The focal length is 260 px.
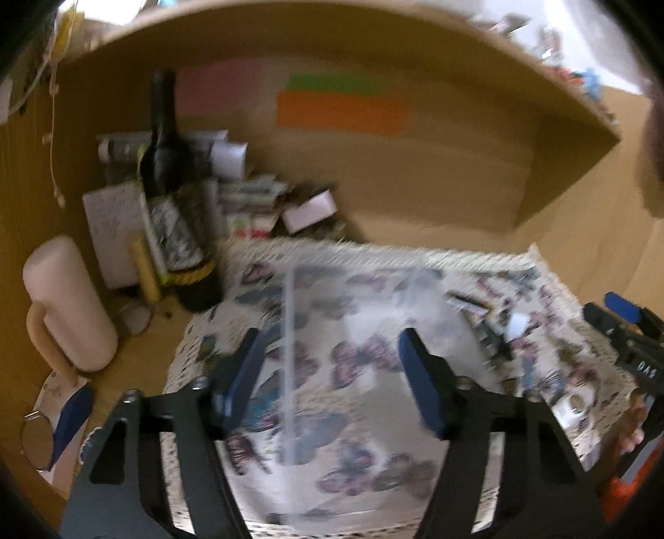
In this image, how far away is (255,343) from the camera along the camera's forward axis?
0.098 metres

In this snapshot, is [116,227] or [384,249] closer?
[116,227]

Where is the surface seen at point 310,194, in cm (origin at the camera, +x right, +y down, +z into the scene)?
(-3.1, -10.6, 35.9)

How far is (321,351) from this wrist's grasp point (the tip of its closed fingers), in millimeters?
141

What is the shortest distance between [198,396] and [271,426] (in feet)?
0.505

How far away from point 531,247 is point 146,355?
67.0 centimetres

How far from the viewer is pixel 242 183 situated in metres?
0.313

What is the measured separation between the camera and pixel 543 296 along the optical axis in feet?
1.187

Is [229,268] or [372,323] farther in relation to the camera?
[229,268]

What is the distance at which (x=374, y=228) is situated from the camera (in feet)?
1.530

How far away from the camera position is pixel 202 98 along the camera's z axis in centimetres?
30.6

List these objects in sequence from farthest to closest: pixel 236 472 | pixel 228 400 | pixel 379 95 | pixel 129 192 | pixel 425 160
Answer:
pixel 425 160 → pixel 379 95 → pixel 129 192 → pixel 236 472 → pixel 228 400

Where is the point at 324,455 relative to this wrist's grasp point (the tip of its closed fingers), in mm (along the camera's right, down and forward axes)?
(-6, 120, 38)

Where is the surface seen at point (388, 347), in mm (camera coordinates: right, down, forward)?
(63, 90, 270)

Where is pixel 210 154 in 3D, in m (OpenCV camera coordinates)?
(-0.143, -0.133, 0.256)

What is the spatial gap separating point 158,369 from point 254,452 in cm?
14.5

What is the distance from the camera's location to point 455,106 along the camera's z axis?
339 millimetres

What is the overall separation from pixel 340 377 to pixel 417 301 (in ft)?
0.473

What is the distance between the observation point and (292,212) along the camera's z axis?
35.8 cm

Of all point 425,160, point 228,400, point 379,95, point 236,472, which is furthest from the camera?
point 425,160

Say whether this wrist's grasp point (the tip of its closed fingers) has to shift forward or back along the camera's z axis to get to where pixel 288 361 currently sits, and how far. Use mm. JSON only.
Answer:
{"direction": "forward", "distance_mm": 45}

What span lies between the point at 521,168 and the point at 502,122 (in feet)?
0.376

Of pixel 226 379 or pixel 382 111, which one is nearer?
pixel 226 379

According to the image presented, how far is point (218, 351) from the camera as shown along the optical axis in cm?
24.5

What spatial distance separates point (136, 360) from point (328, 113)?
43.6 centimetres

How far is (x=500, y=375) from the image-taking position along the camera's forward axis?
0.772 ft

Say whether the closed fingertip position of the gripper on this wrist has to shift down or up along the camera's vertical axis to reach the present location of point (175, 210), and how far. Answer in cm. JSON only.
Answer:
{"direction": "up", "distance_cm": 9.3}
